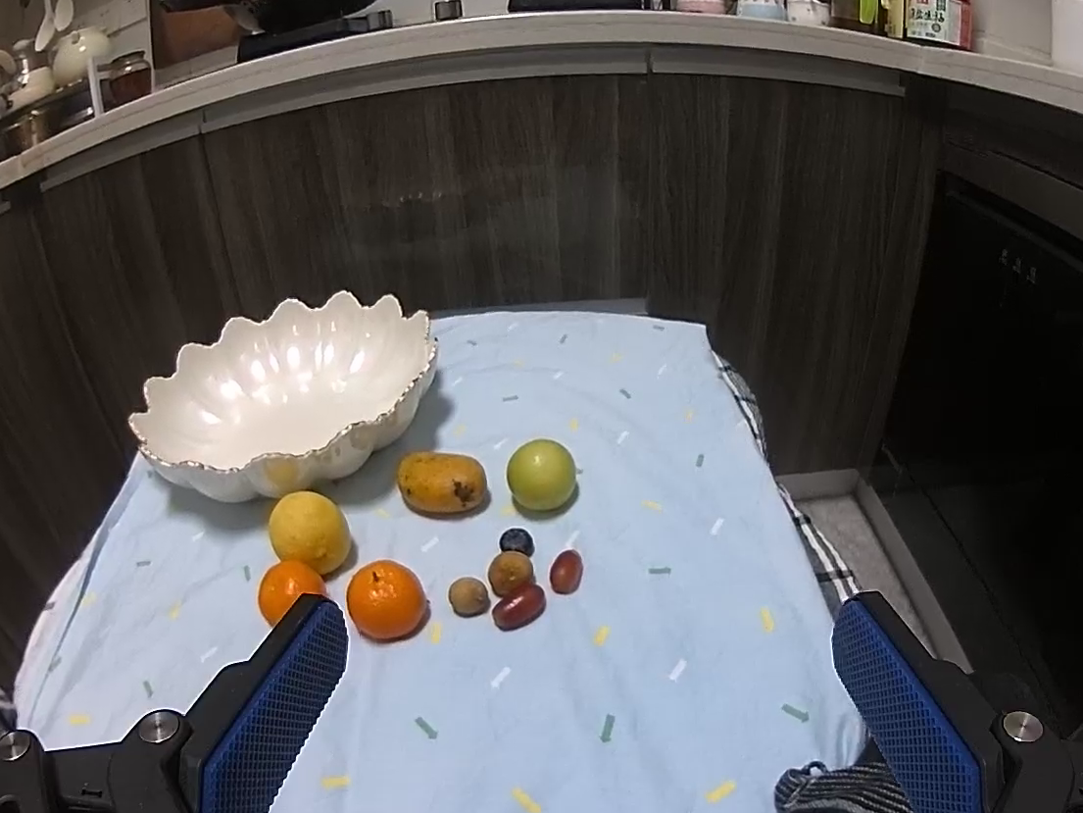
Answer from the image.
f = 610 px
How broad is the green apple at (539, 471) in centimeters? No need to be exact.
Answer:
5 centimeters
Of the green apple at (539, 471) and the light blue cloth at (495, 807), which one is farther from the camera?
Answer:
The green apple
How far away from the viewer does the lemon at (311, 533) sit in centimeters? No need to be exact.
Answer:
34 centimeters
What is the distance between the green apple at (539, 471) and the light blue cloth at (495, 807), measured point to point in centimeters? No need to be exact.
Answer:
21 centimeters
